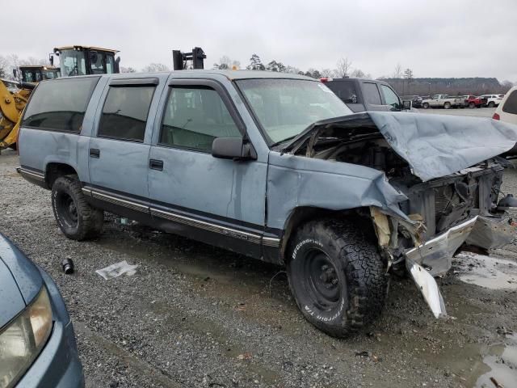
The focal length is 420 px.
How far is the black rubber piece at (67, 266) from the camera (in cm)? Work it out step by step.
Endpoints: (67, 257), (67, 274)
Real size ≈ 17.6 cm
Size in the image = 274 - 257 = 17 px
Distance from the camera = focal length × real size / size in the image = 420 × 17.6 / 17 = 434.8 cm
